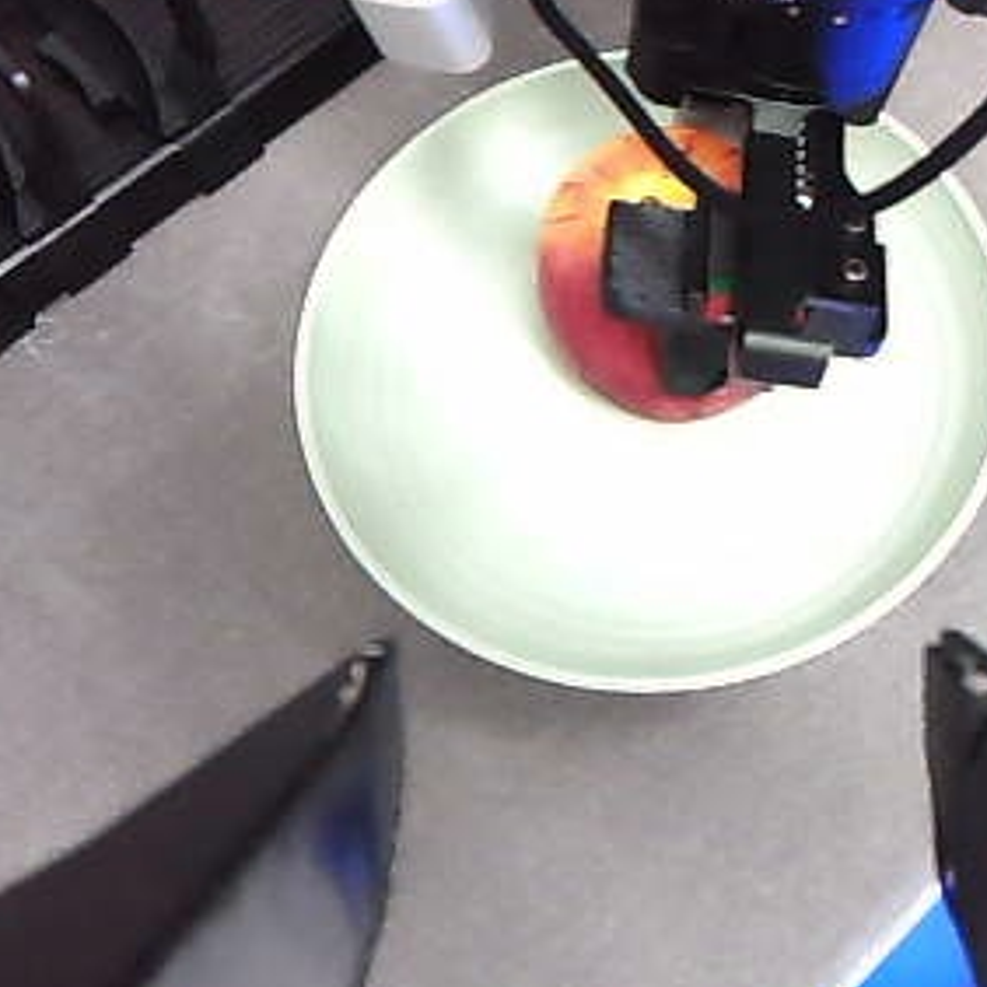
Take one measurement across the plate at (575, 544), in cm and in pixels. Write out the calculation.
Real size ≈ 19.8 cm
Edges: (305, 295), (977, 503)
Size in the image = sqrt((977 - 305)^2 + (503 - 295)^2) = 703 px
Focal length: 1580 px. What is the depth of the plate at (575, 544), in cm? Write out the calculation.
Distance from the camera = focal length * real size / size in the image = 1580 * 19.8 / 703 = 44.5 cm
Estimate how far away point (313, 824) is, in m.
0.104
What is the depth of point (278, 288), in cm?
48.9
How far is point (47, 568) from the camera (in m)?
0.454
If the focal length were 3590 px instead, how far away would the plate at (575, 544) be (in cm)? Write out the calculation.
Distance from the camera = focal length * real size / size in the image = 3590 * 19.8 / 703 = 101.1 cm
